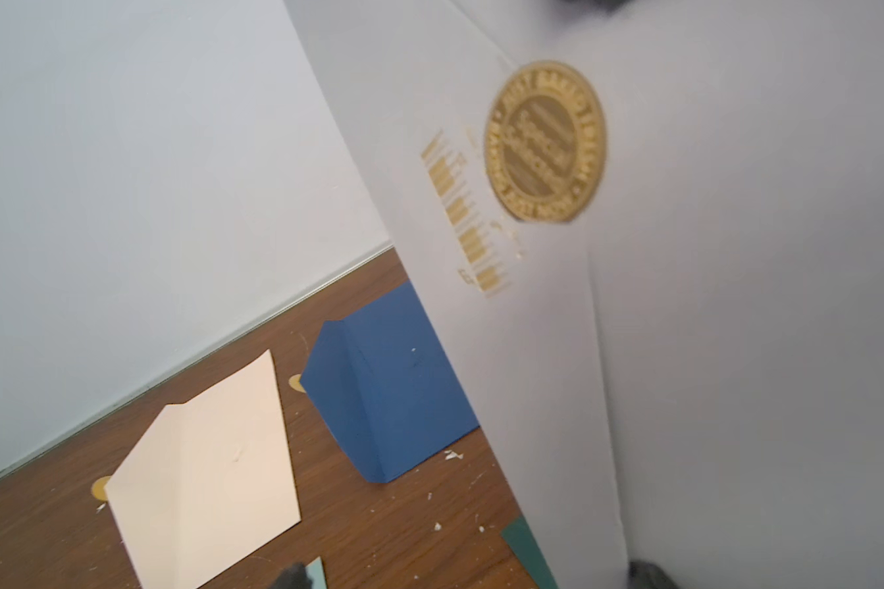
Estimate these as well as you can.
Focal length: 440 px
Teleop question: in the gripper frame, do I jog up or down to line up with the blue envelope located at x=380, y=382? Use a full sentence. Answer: In gripper coordinates, pointing straight at the blue envelope located at x=380, y=382 requires the gripper to move down.
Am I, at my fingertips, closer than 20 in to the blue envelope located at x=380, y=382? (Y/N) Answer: Y.
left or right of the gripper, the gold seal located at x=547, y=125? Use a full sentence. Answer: Relative to the end effector, the gold seal located at x=547, y=125 falls on the right.
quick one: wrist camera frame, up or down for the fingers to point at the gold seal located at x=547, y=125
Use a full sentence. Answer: From the wrist cam's viewpoint, getting the tool on the gold seal located at x=547, y=125 means going up.
